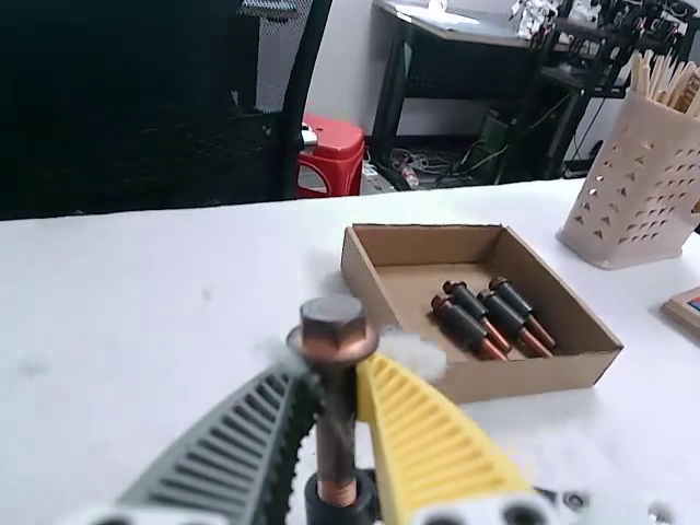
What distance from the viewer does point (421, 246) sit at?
1.415 feet

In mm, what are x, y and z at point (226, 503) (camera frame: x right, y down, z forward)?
(-20, 39, 79)

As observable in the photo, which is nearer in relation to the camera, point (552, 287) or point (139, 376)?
point (139, 376)

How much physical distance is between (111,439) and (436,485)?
237mm

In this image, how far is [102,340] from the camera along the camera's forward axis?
318 millimetres

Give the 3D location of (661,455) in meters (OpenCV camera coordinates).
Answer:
(0.195, 0.121, 0.310)

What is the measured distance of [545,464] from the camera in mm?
291

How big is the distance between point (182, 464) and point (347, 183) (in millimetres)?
1491

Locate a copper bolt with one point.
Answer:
[330,328]

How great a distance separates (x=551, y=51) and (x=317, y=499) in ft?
6.849

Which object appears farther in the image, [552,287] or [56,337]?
[552,287]

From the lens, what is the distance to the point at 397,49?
2.024 metres

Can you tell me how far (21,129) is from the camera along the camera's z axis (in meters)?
0.606

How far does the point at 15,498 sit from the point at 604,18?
1817 millimetres

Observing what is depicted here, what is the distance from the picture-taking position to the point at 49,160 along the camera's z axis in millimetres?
643

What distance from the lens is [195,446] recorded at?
0.091 m

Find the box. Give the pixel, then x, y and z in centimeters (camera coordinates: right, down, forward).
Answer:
[482, 377], at (8.2, 7.2, 30.7)

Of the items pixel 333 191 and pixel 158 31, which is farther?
pixel 333 191

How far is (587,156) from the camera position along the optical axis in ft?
8.037
